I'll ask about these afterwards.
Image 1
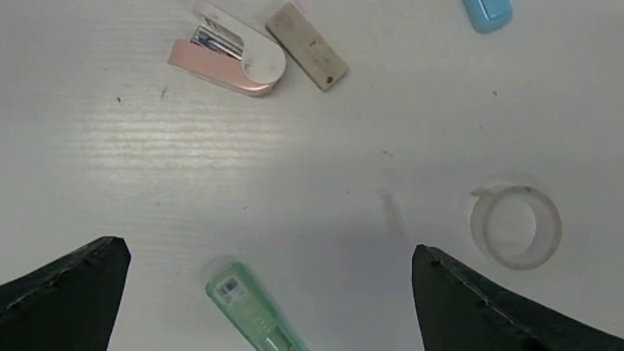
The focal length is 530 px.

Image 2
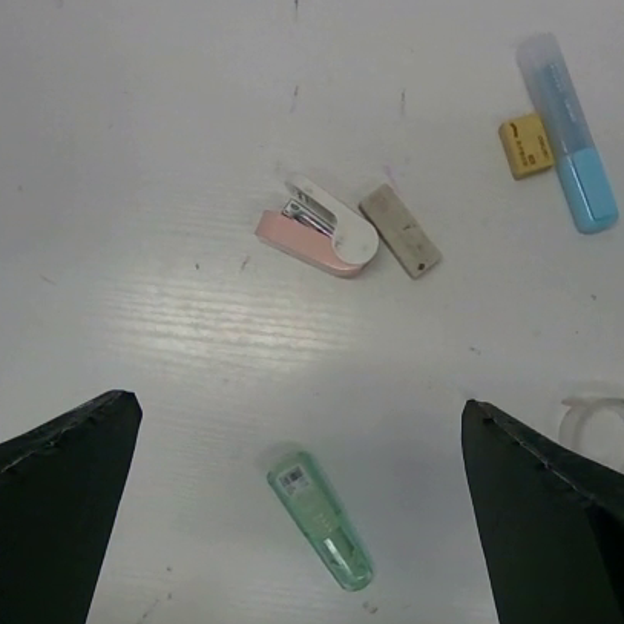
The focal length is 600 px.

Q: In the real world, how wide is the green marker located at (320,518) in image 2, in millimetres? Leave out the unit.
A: 26
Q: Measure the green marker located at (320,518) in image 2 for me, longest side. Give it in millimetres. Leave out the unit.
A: 87
